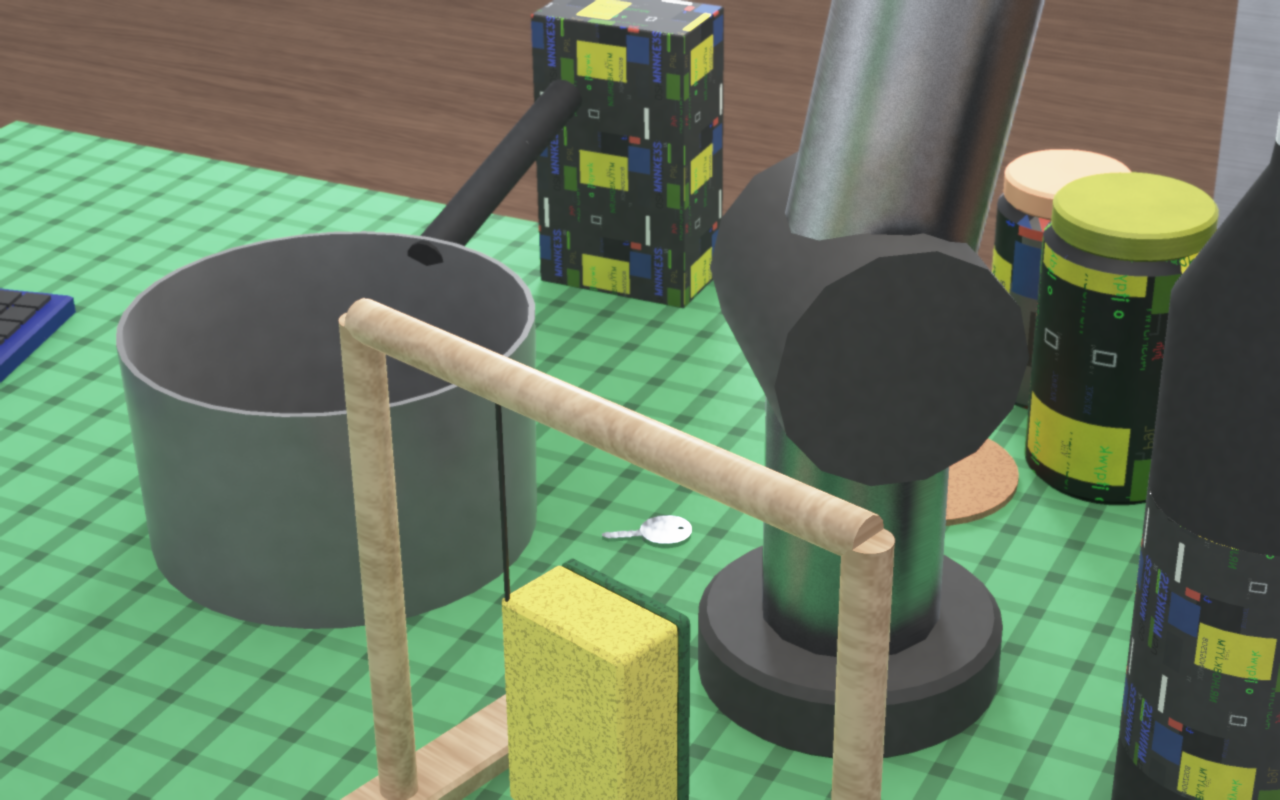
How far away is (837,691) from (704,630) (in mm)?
277

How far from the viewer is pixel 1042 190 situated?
1124 millimetres

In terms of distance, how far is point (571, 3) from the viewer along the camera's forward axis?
127.0 centimetres

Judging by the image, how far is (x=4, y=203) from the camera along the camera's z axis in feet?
4.77

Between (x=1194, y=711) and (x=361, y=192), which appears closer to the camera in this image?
(x=1194, y=711)

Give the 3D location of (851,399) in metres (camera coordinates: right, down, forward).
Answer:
(0.082, 0.000, 0.838)

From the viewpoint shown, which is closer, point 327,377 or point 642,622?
point 642,622

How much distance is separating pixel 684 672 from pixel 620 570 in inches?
10.58

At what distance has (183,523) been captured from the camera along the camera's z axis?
3.295 ft

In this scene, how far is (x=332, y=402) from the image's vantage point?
3.818 feet

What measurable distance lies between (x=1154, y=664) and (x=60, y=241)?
2.747 ft

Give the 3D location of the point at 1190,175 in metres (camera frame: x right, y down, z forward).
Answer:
(0.823, -0.336, 3.219)

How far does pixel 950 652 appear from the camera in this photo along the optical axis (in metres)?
0.92

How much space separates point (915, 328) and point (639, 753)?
0.640 ft

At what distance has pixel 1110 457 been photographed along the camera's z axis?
107.5 centimetres

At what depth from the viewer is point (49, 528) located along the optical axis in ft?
3.57

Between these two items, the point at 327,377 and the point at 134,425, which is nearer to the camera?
the point at 134,425
